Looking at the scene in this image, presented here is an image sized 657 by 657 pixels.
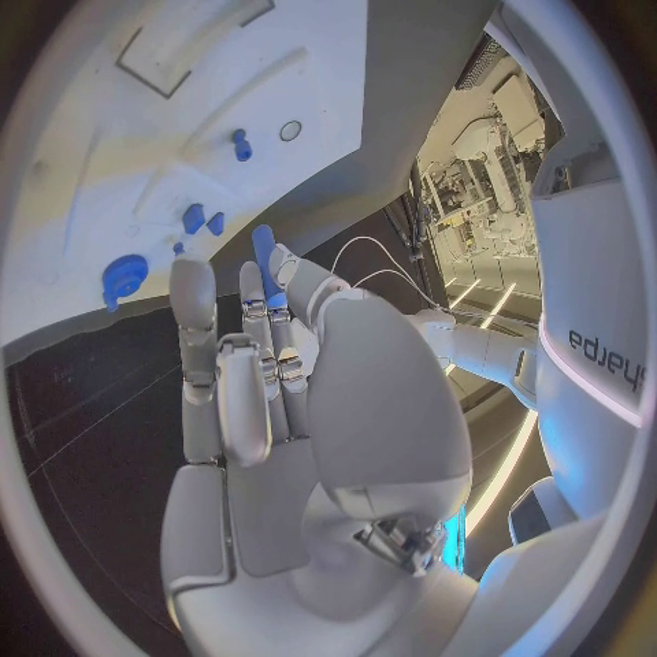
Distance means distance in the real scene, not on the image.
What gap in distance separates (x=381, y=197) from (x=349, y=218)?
0.359 ft

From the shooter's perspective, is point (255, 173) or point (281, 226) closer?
point (255, 173)

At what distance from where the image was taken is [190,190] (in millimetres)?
130

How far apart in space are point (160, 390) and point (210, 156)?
82.6cm

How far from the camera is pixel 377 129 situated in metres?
0.188

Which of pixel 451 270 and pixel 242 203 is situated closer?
pixel 242 203

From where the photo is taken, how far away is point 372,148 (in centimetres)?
23.0

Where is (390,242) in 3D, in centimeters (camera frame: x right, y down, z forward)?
(25.5, -25.2, 63.1)

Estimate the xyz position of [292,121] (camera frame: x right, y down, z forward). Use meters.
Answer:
(-0.027, -0.151, 0.127)

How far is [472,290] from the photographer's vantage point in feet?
11.757

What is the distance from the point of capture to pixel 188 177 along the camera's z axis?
0.379 feet

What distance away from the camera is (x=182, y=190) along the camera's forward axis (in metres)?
0.124

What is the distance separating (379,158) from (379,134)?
2.70 inches

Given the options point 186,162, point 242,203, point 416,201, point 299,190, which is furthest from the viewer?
point 416,201

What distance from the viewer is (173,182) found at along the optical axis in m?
0.109

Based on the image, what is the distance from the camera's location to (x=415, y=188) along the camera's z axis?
1.686 feet

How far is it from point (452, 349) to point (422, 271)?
33.1 centimetres
